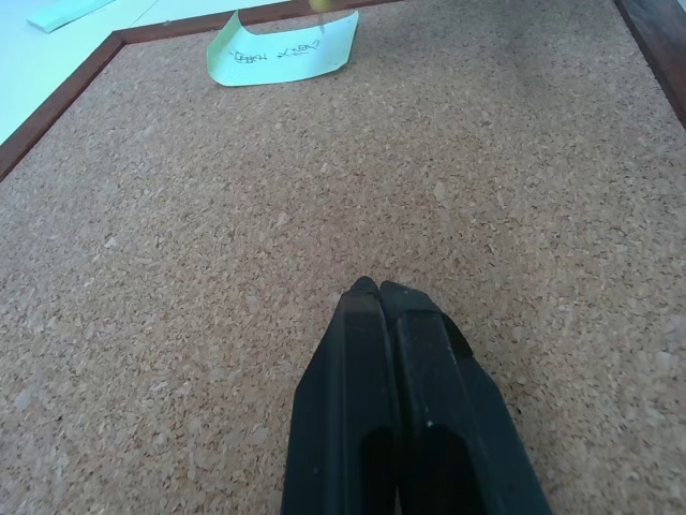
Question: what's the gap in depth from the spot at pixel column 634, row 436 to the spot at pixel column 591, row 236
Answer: 2.8 cm.

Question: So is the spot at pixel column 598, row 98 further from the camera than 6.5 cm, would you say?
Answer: Yes.

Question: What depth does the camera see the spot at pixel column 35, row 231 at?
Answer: 15.4 cm.

